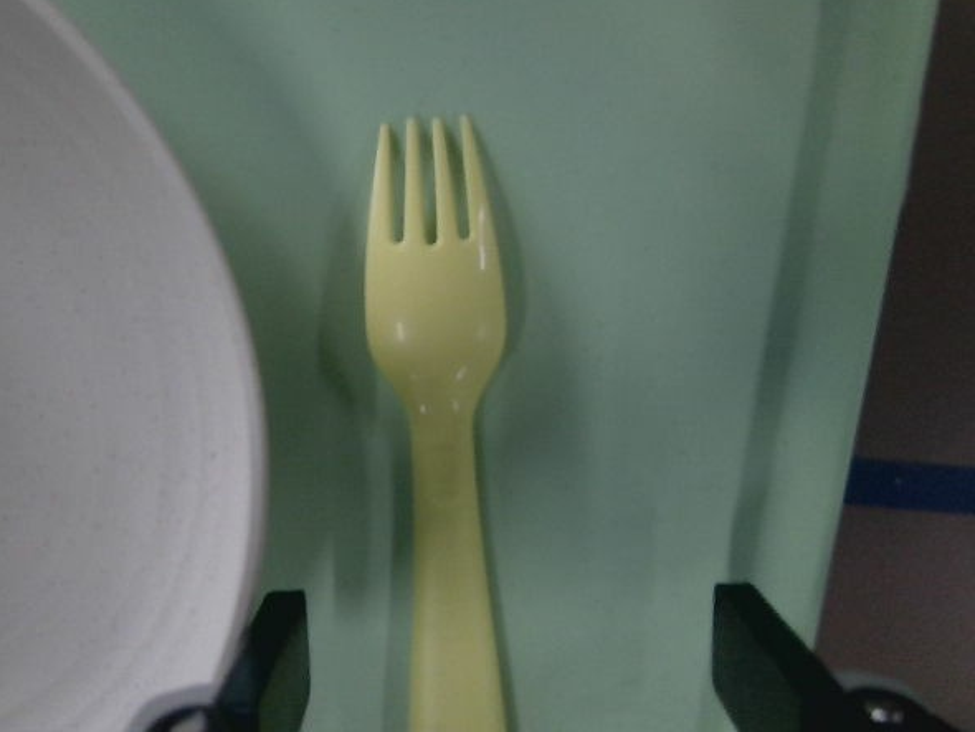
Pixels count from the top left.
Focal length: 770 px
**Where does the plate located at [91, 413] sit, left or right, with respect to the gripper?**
Left.

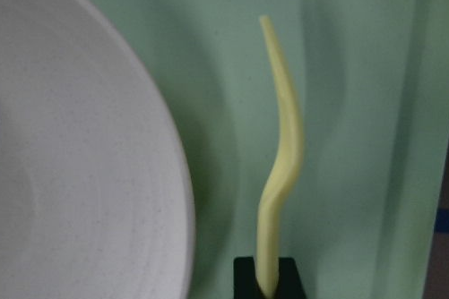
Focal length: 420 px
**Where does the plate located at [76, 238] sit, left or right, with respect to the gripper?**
Left.

